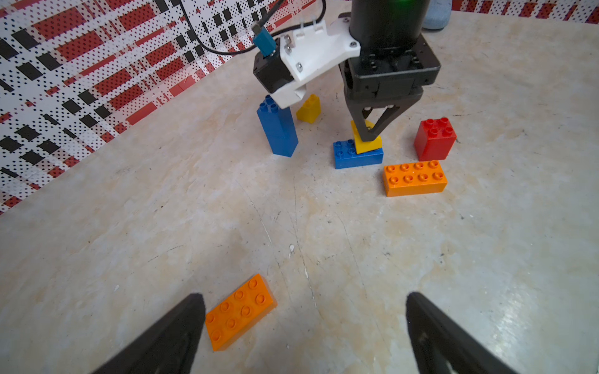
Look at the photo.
camera to the surface at x=145, y=102 distance pls
[meters] -> 0.497 m
Give me the range from the camera to the blue brick at x=351, y=157. [meters] -> 0.277 m
the depth at the loose orange brick at x=240, y=310? [meters] -> 0.201 m
If I'm looking through this camera, how far away is the surface at x=171, y=240? [meters] -> 0.280 m
